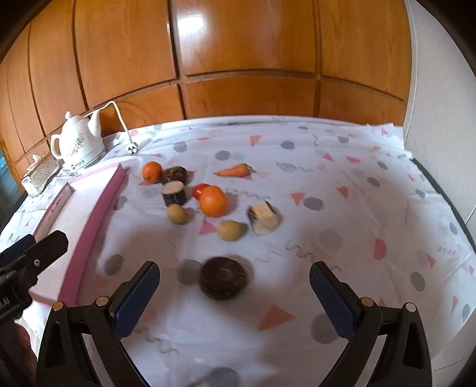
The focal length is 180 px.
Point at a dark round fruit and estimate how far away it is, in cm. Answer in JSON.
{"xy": [222, 277], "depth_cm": 15.2}
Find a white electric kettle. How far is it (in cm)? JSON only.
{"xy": [81, 145], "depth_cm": 36.4}
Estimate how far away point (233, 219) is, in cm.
23.2
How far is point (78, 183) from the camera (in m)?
0.315
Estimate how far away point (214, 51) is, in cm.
34.4
